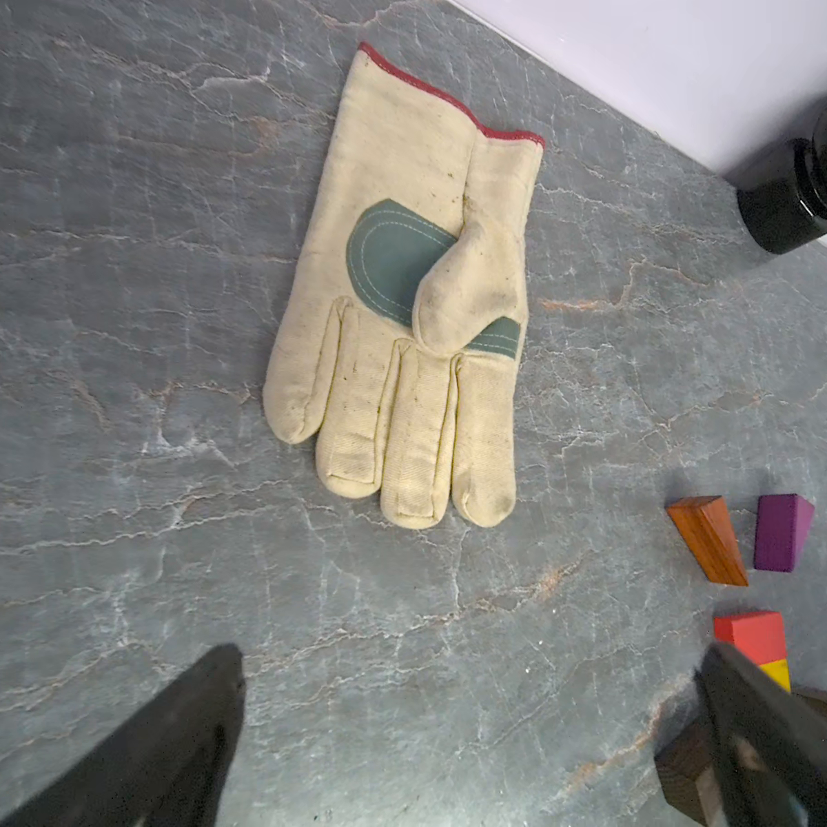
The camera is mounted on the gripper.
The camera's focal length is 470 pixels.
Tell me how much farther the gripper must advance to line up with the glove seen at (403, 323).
18.3 cm

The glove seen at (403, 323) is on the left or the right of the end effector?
Left

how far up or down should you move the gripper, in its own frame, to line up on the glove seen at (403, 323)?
1.2 cm up

